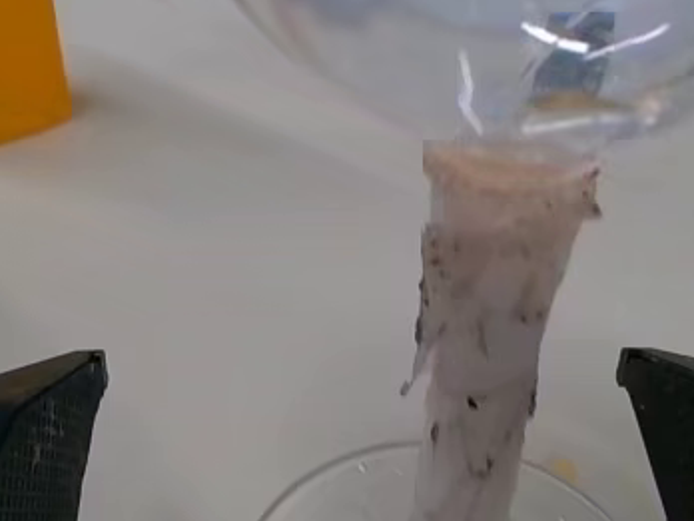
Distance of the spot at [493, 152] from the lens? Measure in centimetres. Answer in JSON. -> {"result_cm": 8.6}
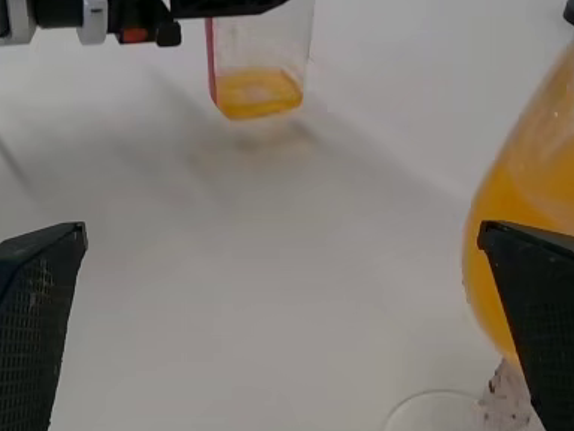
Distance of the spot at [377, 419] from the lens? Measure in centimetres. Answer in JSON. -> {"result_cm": 25.8}
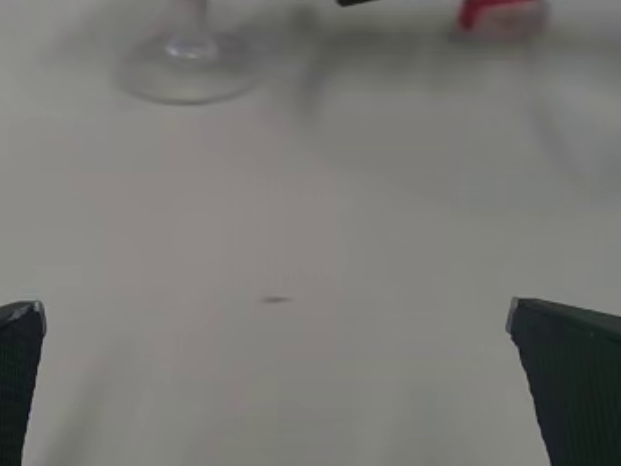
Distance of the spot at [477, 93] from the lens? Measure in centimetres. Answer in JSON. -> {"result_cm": 30.2}
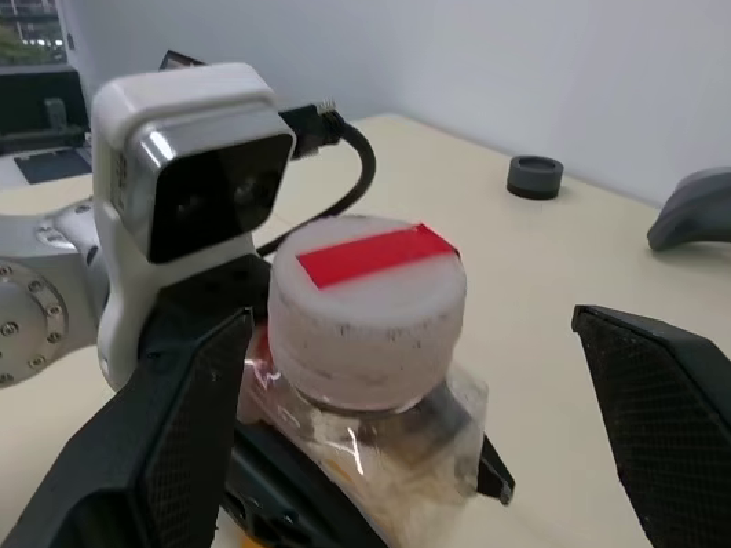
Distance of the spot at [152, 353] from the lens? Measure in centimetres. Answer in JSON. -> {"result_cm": 7.6}
